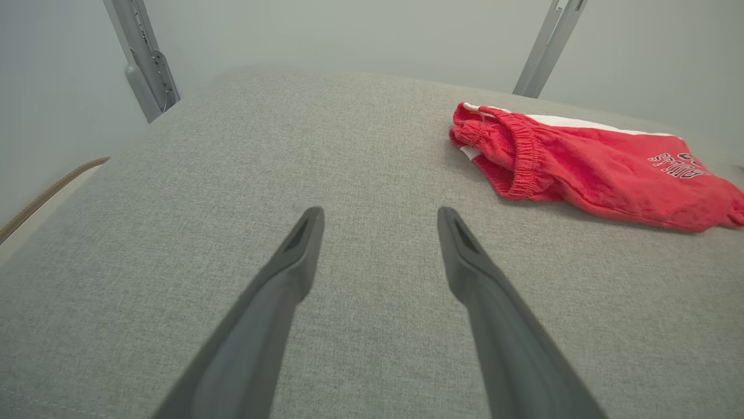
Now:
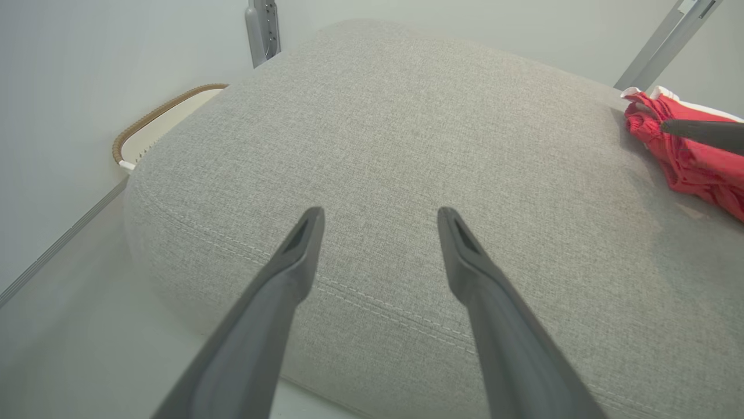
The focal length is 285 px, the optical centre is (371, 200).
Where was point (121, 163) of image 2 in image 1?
out of view
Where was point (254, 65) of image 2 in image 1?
[149, 120]
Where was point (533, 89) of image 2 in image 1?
[425, 124]
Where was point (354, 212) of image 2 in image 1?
hidden
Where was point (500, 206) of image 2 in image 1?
[395, 285]
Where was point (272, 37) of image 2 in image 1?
[167, 89]
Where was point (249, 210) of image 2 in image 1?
[86, 370]
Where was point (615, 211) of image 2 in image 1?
[518, 255]
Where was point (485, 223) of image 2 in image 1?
[380, 313]
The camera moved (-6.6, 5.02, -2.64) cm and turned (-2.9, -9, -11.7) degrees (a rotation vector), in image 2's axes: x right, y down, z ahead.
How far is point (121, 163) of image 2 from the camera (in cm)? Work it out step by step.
In image 1: out of view, so can't triangulate
Depth: about 44.4 cm
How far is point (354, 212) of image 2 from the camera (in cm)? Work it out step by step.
In image 1: hidden, so can't triangulate
Depth: about 21.3 cm
